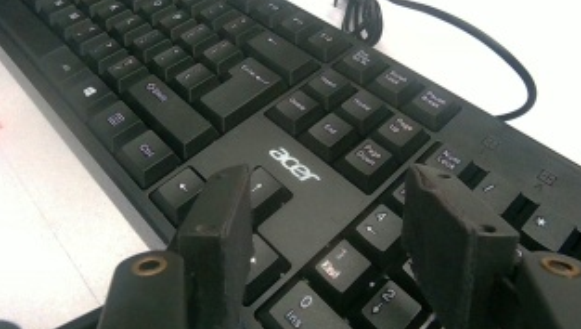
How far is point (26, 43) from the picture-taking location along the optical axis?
0.671 ft

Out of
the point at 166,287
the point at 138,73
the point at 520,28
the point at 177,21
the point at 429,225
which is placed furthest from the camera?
the point at 520,28

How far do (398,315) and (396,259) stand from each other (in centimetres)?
1.9

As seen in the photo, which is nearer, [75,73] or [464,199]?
[464,199]

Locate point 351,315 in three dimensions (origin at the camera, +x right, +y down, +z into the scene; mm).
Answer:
(18, 44, 118)

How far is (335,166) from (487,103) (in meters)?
0.098

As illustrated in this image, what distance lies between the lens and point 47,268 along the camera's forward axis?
148mm

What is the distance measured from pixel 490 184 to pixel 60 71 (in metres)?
0.190

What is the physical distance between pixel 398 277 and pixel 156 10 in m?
0.180

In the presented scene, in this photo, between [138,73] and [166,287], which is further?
[138,73]

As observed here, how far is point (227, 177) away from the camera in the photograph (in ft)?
0.312

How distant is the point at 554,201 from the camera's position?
0.137 metres

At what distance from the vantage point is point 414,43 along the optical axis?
22.9 cm

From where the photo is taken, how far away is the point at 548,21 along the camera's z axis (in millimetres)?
244

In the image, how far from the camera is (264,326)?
0.118 metres

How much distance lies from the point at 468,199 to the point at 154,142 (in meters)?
0.119

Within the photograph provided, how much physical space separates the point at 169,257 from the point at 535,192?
0.417 feet

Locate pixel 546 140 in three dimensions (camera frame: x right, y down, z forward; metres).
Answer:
(0.118, -0.011, 0.185)

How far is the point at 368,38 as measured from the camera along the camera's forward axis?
20.9 cm

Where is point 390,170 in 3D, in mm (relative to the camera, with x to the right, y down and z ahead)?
(37, 2, 148)

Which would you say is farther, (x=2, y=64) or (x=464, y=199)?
(x=2, y=64)

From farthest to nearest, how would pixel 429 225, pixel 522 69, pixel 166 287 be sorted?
pixel 522 69 > pixel 429 225 > pixel 166 287

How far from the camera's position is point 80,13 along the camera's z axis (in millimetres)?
216
